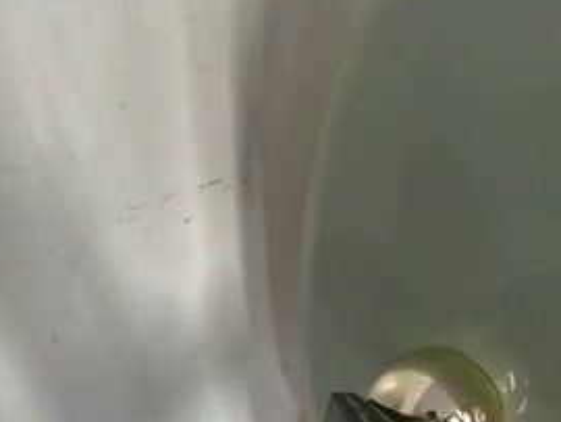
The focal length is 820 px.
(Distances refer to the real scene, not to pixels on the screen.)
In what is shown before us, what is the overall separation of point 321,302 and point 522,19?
0.214 ft

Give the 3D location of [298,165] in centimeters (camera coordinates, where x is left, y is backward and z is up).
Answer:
(-0.3, -18.4, 1.0)

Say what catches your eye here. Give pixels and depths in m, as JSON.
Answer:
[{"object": "gold knob", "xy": [439, 406], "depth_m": 0.127}]

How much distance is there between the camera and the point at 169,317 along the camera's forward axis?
0.171 meters

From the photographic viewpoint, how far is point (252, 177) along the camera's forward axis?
17.5cm

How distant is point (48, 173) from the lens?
137 millimetres

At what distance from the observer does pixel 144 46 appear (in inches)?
5.66

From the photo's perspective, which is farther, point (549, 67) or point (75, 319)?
point (75, 319)

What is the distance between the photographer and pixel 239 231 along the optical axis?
178mm

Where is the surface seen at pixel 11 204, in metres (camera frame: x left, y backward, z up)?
(0.045, -0.134, 0.001)

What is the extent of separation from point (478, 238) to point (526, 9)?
0.033 m

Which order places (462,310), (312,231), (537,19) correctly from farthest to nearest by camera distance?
(312,231)
(462,310)
(537,19)

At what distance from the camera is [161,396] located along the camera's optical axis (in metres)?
0.177

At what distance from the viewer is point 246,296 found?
0.187 metres

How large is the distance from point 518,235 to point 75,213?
7.4cm

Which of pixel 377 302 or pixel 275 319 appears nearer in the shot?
pixel 377 302

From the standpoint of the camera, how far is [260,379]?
202mm

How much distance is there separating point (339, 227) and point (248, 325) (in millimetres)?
55
